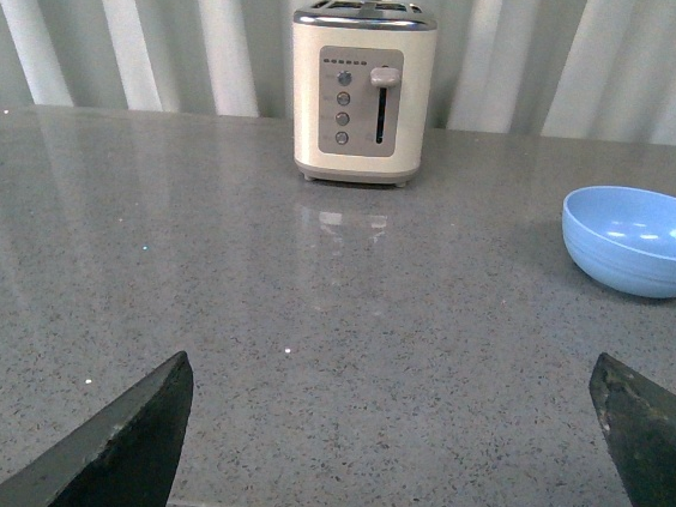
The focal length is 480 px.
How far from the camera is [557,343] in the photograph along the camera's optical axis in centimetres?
33.7

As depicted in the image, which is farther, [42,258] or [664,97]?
[664,97]

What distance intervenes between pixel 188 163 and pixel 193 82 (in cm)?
26.7

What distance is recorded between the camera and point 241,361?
311 mm

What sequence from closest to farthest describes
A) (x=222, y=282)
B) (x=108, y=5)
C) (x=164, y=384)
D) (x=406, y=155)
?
(x=164, y=384) → (x=222, y=282) → (x=406, y=155) → (x=108, y=5)

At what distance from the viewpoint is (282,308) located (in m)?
0.361

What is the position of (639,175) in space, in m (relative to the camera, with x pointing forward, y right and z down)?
(0.649, 0.412, -0.106)

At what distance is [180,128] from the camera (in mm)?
759

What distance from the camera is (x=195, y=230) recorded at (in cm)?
46.6

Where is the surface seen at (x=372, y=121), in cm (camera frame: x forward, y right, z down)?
(51.2, 3.6, -14.0)

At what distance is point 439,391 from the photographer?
0.962 ft

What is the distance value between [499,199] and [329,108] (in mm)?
221

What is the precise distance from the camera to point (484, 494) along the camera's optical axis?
235mm

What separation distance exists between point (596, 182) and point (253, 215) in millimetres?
444

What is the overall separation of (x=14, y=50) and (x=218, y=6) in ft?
1.226

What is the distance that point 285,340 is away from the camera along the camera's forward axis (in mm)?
330

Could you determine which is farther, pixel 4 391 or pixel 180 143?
pixel 180 143

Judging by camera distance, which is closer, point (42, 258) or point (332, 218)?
point (42, 258)

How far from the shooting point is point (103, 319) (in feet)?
1.125

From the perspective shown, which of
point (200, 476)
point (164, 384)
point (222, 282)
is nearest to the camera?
point (164, 384)

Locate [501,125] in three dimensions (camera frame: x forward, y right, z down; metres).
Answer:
(0.789, 0.269, -0.211)

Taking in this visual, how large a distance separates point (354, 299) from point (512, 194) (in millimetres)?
296

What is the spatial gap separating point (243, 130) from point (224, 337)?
1.656 feet
